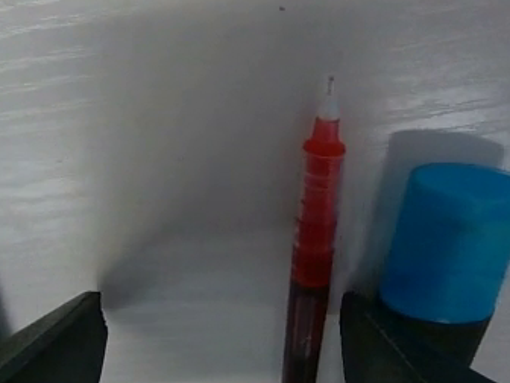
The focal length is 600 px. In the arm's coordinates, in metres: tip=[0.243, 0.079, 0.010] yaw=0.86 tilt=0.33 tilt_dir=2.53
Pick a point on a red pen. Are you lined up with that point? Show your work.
Red pen: at (313, 250)
Spot straight below the gripper: (221, 302)
Offset right in the picture ~ 0.021 m
Offset up in the picture ~ 0.020 m
Picture right, in the arm's axes = (cos(yaw), sin(yaw)) = (cos(0.86), sin(0.86)) = (0.652, 0.758)
Picture up, in the arm's axes = (-sin(yaw), cos(yaw)) = (-0.758, 0.652)
Move = offset right * picture right + offset up * picture up = 0.021 * (0.652, 0.758) + 0.020 * (-0.758, 0.652) = (-0.001, 0.029) m
Target = tip + move = (0.243, 0.079) + (-0.001, 0.029) = (0.242, 0.108) m
Length of the move = sqrt((-0.001)**2 + 0.029**2) = 0.029 m
Lined up (within 0.02 m)? 0.029 >= 0.02, so no
